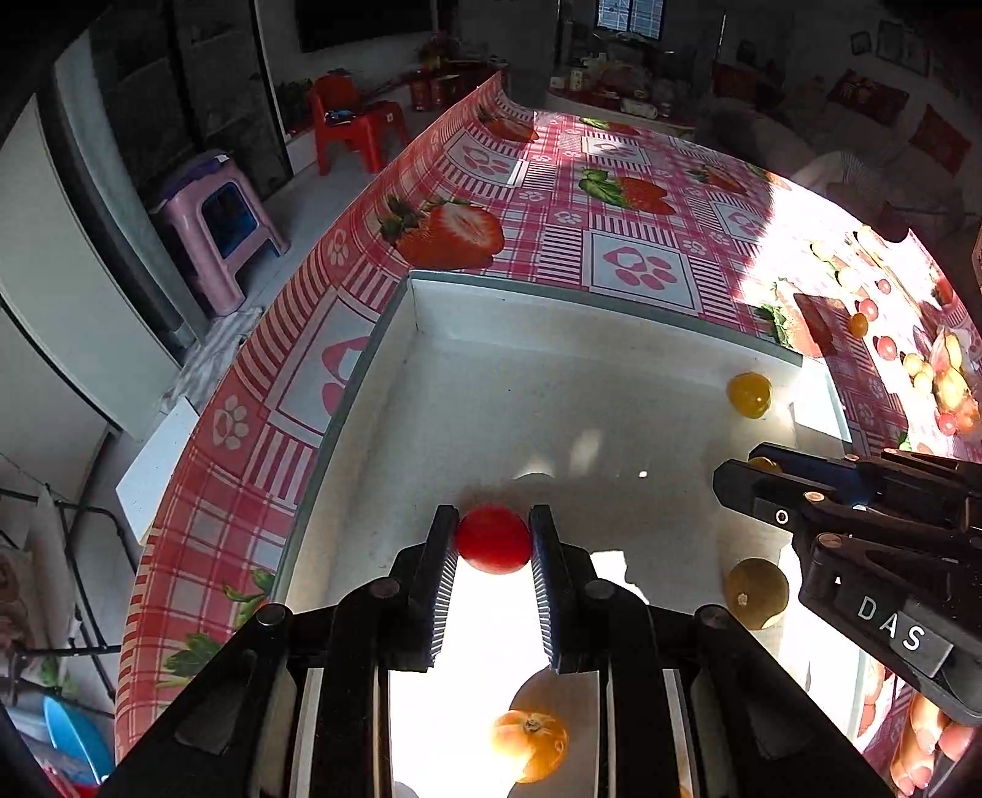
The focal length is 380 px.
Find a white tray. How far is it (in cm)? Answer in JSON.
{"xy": [552, 320], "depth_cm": 15.9}
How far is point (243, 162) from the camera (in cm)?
108.2
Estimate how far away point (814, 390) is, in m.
0.144
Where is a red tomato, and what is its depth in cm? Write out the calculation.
Position in the image: (492, 539)
Edge pixels: (483, 572), (507, 507)
Size in the image = √((507 - 483)² + (572 - 507)²) = 69 px
Real size ≈ 2.2 cm
Distance = focal length · real size / size in the image = 380 · 2.2 / 69 = 12.1 cm
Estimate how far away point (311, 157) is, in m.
1.452
